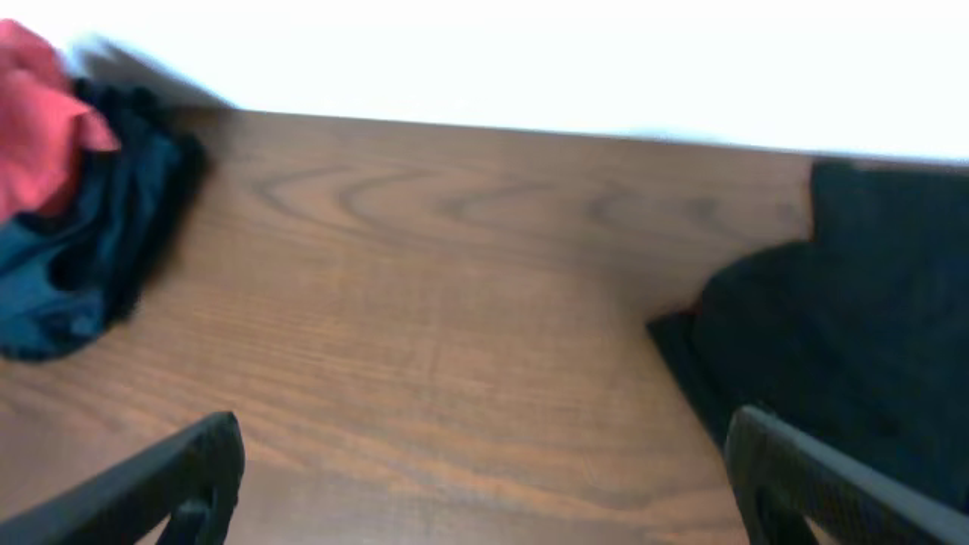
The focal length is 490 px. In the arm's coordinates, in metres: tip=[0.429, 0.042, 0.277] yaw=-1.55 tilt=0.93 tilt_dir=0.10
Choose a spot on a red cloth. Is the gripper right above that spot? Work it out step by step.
Red cloth: pixel (52, 127)
Going straight down, the gripper lands at: (521, 512)
Error right in the image: about -0.339 m
Error up in the image: about 0.250 m
Image right, in the arm's axes = (cos(yaw), sin(yaw)) = (cos(-1.55), sin(-1.55)) = (0.021, -1.000)
Image up, in the arm's axes = (-sin(yaw), cos(yaw)) = (1.000, 0.021)
Move = error right * image right + error up * image up = -0.339 * (0.021, -1.000) + 0.250 * (1.000, 0.021) = (0.243, 0.344) m
Target = tip + move = (0.429, 0.042) + (0.243, 0.344) = (0.672, 0.386) m
Distance to move = sqrt(0.243^2 + 0.344^2) = 0.421 m
Lined up (within 0.02 m)? 0.421 >= 0.02, so no
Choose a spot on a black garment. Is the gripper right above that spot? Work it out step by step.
Black garment: pixel (822, 338)
Going straight down, the gripper lands at: (521, 512)
Error right in the image: about 0.233 m
Error up in the image: about 0.118 m
Image right, in the arm's axes = (cos(yaw), sin(yaw)) = (cos(-1.55), sin(-1.55)) = (0.021, -1.000)
Image up, in the arm's axes = (-sin(yaw), cos(yaw)) = (1.000, 0.021)
Move = error right * image right + error up * image up = 0.233 * (0.021, -1.000) + 0.118 * (1.000, 0.021) = (0.123, -0.231) m
Target = tip + move = (0.429, 0.042) + (0.123, -0.231) = (0.552, -0.189) m
Distance to move = sqrt(0.123^2 + (-0.231)^2) = 0.262 m
Lined up (within 0.02 m)? 0.262 >= 0.02, so no
